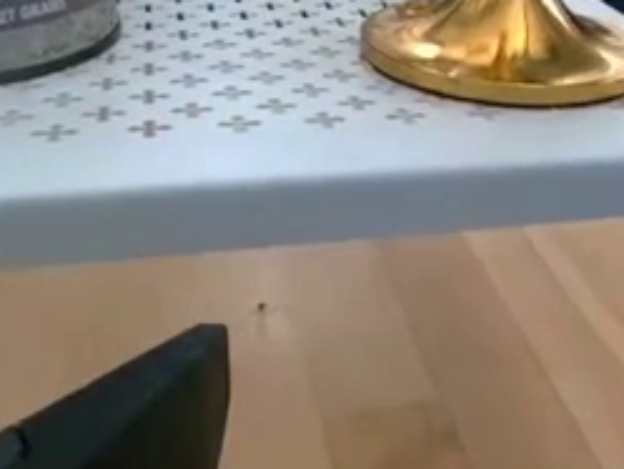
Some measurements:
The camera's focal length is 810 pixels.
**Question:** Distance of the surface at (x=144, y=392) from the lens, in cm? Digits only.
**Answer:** 8.5

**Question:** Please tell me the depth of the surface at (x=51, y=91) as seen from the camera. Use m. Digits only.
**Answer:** 0.162

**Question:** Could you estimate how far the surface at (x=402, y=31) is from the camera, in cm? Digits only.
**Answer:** 18.0

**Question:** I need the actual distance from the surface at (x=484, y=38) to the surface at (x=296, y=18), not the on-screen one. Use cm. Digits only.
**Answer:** 6.3

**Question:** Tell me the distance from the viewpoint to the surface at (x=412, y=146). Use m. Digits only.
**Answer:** 0.143

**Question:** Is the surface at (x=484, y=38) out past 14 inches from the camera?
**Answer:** No.

